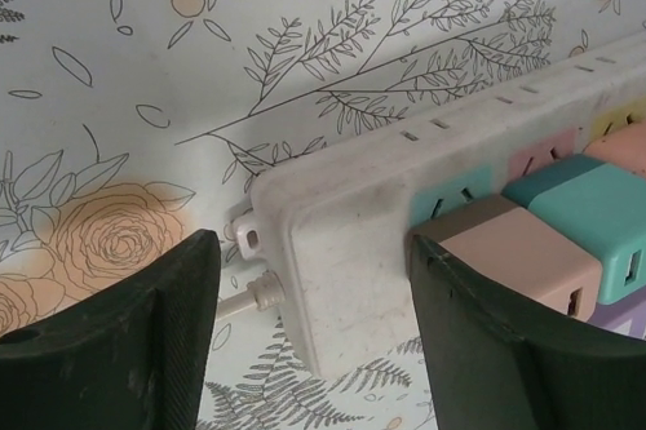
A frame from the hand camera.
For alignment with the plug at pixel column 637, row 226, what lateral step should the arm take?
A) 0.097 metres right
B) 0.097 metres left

A

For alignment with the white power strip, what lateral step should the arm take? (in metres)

0.006 metres right.

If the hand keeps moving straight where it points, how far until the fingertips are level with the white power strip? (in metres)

0.008 metres.

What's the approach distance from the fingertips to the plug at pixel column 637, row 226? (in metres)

0.005 metres.

